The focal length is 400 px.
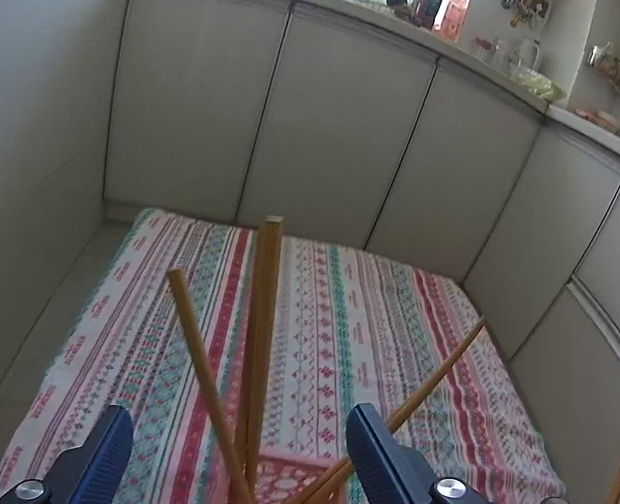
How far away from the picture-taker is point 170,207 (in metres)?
1.081

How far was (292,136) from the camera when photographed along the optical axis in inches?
39.83

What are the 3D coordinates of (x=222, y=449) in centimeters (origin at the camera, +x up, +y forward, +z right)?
(-10.1, 18.0, -4.3)

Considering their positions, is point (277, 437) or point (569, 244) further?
point (569, 244)

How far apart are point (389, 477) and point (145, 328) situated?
36.0 cm

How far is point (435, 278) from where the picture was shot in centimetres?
70.5

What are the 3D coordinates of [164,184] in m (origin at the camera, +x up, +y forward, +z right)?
(0.198, 1.041, -0.398)

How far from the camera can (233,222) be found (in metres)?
1.131

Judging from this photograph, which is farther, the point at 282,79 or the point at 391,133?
the point at 391,133

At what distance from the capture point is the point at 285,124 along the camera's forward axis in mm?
995

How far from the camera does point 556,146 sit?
0.965 metres

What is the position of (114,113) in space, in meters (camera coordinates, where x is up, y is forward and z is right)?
(0.389, 0.916, -0.497)

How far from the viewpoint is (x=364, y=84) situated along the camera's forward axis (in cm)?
95.7

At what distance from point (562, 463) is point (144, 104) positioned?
53.75 inches

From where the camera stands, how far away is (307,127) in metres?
1.003

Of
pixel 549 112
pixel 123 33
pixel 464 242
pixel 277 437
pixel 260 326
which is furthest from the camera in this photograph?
pixel 464 242

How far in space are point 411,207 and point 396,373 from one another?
2.534 ft

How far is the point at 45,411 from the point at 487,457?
47.1 cm

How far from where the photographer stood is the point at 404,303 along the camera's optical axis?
1.975ft

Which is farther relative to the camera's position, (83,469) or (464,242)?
(464,242)

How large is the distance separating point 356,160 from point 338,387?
30.26 inches

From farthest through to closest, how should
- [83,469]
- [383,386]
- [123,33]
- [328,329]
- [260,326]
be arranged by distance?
[123,33] > [328,329] > [383,386] > [260,326] > [83,469]

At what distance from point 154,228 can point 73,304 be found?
404mm
